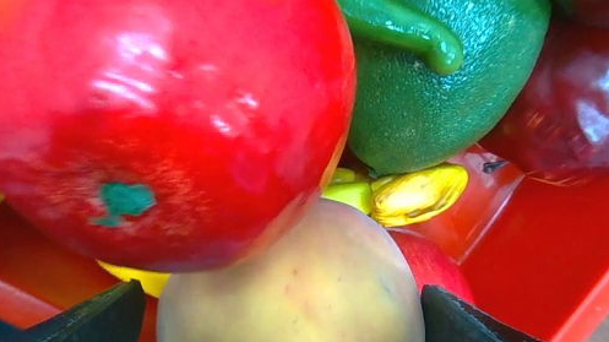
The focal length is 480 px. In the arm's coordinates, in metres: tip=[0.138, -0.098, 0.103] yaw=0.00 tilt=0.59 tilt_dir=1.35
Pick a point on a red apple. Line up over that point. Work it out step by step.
Red apple: at (163, 65)
Spot straight below the gripper: (279, 298)
Error right in the picture: about -0.023 m
Error up in the picture: about 0.066 m
Picture right, in the arm's axes = (cos(yaw), sin(yaw)) = (cos(0.00), sin(0.00)) = (1.000, 0.000)
Picture up, in the arm's axes = (-sin(yaw), cos(yaw)) = (0.000, 1.000)
Move = error right * picture right + error up * picture up = -0.023 * (1.000, 0.000) + 0.066 * (0.000, 1.000) = (-0.023, 0.066) m
New position = tip + move = (0.138, -0.098) + (-0.023, 0.066) = (0.115, -0.032) m
Length of the move = sqrt((-0.023)^2 + 0.066^2) = 0.070 m
Lined up before the move (within 0.02 m)? 0.070 >= 0.02, so no
